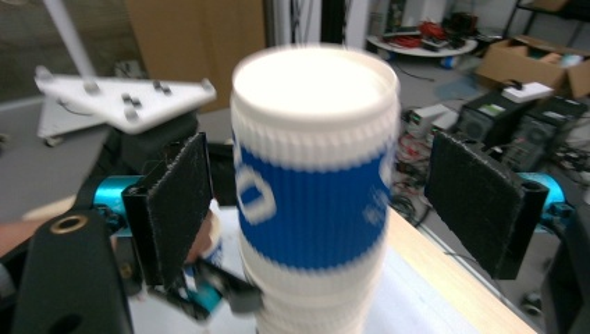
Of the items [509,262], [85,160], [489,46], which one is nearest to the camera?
[509,262]

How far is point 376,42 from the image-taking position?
2.801 meters

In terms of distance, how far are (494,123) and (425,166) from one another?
388mm

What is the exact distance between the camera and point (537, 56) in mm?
2053

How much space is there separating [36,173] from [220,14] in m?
1.327

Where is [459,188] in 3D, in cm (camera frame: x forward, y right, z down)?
(9.0, 4.9, 0.7)

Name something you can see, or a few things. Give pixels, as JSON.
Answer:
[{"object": "top cup", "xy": [316, 173]}]

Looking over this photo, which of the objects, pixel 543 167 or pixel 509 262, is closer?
pixel 509 262

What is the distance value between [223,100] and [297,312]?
2.047 m

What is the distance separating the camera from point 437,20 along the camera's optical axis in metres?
2.679

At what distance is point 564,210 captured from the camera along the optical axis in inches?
2.77

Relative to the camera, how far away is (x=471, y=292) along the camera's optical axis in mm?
426

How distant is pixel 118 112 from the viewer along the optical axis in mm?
149

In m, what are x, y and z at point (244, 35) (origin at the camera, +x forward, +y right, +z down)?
(1.867, -0.314, -0.810)

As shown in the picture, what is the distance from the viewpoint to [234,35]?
6.038 feet

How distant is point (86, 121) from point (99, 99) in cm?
202.8

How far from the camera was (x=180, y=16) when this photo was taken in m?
1.658

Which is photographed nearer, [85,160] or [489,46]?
[85,160]
